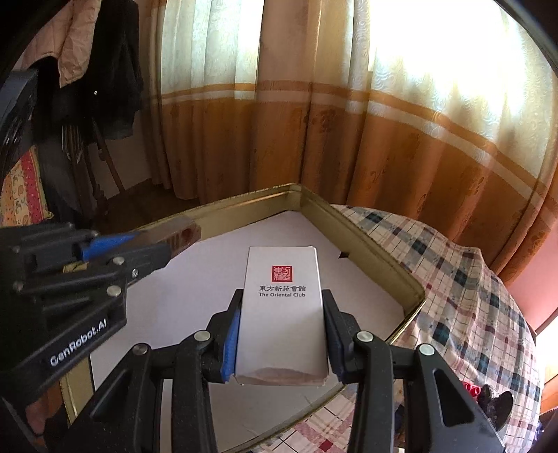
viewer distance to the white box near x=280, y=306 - 0.099 meters.
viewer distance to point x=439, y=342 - 0.159 meters.
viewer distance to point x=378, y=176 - 0.539 meters.
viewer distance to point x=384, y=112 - 0.417 meters.
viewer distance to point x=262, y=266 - 0.116 meters.
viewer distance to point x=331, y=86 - 0.476 meters.
